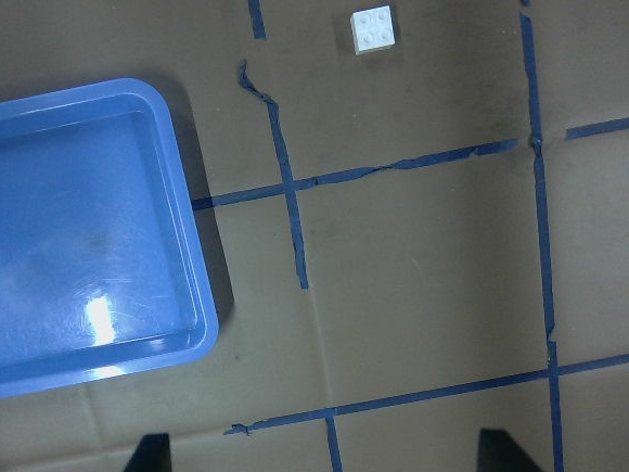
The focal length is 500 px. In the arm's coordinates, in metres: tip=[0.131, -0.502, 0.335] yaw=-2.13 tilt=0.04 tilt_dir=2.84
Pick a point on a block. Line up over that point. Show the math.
Block: pixel (372, 24)
Where the gripper would land: (293, 267)
Gap right in the picture ≈ 0.071 m
Gap up in the picture ≈ 0.215 m
Picture right, in the arm's axes = (cos(yaw), sin(yaw)) = (cos(-2.13), sin(-2.13)) = (-0.531, -0.848)
Picture up, in the arm's axes = (-sin(yaw), cos(yaw)) = (0.848, -0.531)
Move = gap right × picture right + gap up × picture up = 0.071 × (-0.531, -0.848) + 0.215 × (0.848, -0.531) = (0.145, -0.174) m
New position = tip + move = (0.131, -0.502) + (0.145, -0.174) = (0.276, -0.676) m
Length of the move = √(0.145² + (-0.174)²) = 0.226 m
Lined up to begin with (within 0.02 m)? 0.226 ≥ 0.02, so no
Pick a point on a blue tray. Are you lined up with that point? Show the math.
Blue tray: pixel (71, 276)
Where the gripper would land: (293, 267)
Gap right in the picture ≈ -0.219 m
Gap up in the picture ≈ -0.003 m
Picture right, in the arm's axes = (cos(yaw), sin(yaw)) = (cos(-2.13), sin(-2.13)) = (-0.531, -0.848)
Picture up, in the arm's axes = (-sin(yaw), cos(yaw)) = (0.848, -0.531)
Move = gap right × picture right + gap up × picture up = -0.219 × (-0.531, -0.848) + (-0.003) × (0.848, -0.531) = (0.114, 0.187) m
New position = tip + move = (0.131, -0.502) + (0.114, 0.187) = (0.245, -0.315) m
Length of the move = √(0.114² + 0.187²) = 0.219 m
Lined up (within 0.02 m)? 0.219 ≥ 0.02, so no
